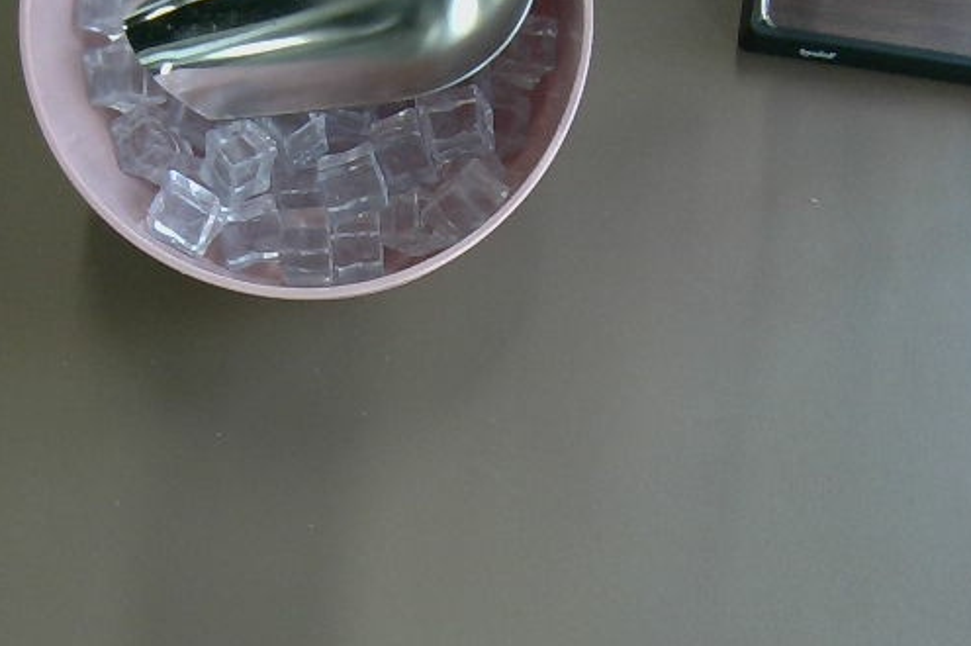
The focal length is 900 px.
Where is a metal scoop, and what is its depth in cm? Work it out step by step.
Position in the image: (335, 28)
Edge pixels: (132, 47), (504, 47)
Apparent size = 504 - 132 = 372 px
Actual size ~ 13.2 cm
Distance = focal length * actual size / apparent size = 900 * 13.2 / 372 = 31.9 cm
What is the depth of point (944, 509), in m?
0.395
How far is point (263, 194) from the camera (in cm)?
34.7
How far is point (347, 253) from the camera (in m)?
0.350
